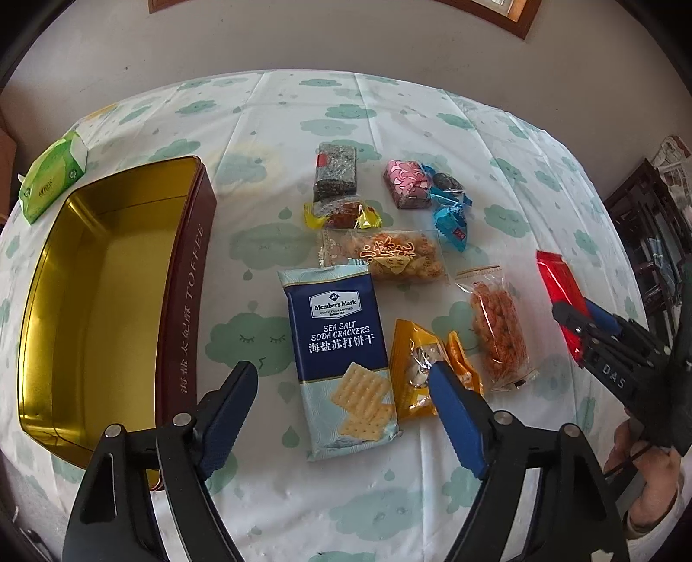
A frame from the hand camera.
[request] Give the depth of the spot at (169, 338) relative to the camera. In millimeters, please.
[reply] Approx. 123mm.
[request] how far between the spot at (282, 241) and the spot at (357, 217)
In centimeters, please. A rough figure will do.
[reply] Approx. 6cm.
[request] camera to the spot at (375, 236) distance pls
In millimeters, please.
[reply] Approx. 196mm.
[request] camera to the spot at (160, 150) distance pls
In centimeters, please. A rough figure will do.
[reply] Approx. 24cm.
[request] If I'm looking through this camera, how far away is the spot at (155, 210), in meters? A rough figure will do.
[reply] Approx. 0.20m.
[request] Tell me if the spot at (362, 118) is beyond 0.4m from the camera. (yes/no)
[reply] No.
